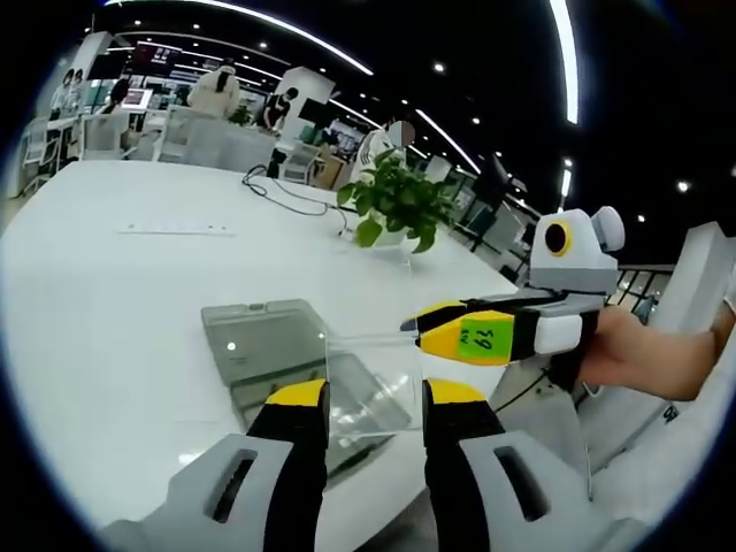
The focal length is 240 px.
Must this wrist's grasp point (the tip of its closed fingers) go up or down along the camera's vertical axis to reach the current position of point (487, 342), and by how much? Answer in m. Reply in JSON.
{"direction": "up", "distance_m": 0.025}

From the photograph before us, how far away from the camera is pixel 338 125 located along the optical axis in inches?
187.02

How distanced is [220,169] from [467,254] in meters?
1.528

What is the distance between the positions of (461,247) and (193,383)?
5.755 feet

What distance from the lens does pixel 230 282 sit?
34.9 cm

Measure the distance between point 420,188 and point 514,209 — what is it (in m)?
5.390

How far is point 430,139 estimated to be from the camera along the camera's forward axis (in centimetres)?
500.3

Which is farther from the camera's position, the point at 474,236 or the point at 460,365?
the point at 474,236

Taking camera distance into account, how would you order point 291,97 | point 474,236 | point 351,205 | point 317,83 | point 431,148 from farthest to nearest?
point 431,148 → point 317,83 → point 291,97 → point 474,236 → point 351,205

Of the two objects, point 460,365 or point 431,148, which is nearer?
point 460,365

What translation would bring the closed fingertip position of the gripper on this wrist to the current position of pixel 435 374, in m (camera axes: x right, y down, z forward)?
(0.105, 0.116, 0.276)

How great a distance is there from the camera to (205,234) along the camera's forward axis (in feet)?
1.363

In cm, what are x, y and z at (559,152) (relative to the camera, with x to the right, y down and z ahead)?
(310.8, -205.0, 277.4)

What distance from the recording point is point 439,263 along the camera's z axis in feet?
3.320

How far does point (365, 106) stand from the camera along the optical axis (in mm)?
4638

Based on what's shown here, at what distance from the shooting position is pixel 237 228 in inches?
19.67

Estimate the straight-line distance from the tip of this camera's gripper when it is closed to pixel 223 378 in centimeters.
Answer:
16.8

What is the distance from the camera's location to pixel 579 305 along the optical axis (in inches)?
4.30

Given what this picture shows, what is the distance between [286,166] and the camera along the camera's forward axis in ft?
8.186

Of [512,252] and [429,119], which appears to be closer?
[429,119]

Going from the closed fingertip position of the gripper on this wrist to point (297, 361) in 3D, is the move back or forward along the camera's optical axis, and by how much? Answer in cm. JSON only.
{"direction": "forward", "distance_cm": 14.4}

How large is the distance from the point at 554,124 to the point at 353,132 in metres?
4.132

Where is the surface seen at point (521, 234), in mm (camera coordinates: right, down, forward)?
(3346, -924, 4714)

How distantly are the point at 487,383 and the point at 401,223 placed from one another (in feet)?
1.541

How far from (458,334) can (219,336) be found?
25.1 centimetres

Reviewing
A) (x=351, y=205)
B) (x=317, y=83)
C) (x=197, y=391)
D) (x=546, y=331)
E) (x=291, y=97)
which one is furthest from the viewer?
(x=317, y=83)

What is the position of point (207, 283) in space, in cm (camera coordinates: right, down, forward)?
(-26.2, 1.4, 31.8)
